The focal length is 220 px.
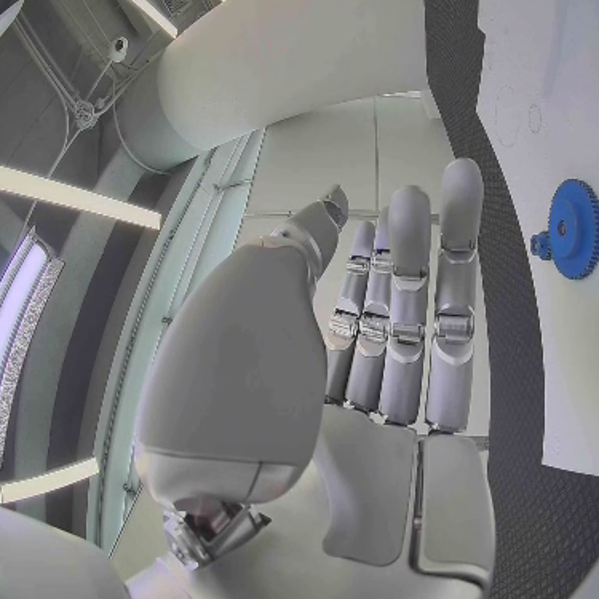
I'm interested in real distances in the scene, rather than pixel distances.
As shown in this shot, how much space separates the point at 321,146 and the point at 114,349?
67.04 inches

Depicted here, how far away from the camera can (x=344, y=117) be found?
1.392 meters

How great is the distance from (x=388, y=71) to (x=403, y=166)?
440mm

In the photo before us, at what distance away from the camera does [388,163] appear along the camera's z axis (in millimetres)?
1113

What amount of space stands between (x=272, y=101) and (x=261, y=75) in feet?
0.522

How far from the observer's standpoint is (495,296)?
9.71 inches

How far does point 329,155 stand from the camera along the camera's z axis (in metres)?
1.295

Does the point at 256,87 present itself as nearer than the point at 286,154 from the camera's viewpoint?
Yes

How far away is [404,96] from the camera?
4.067 ft

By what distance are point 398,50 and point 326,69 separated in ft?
1.256

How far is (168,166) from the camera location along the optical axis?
162.9cm

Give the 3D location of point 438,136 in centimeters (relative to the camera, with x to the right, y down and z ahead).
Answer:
(88.1, -80.8, 105.0)

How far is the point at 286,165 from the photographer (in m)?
1.415

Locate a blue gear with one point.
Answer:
(574,227)

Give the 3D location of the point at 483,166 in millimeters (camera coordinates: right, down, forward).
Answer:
(290, -161, 243)

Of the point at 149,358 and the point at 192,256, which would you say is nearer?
the point at 149,358

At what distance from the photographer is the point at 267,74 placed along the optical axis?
3.102 feet
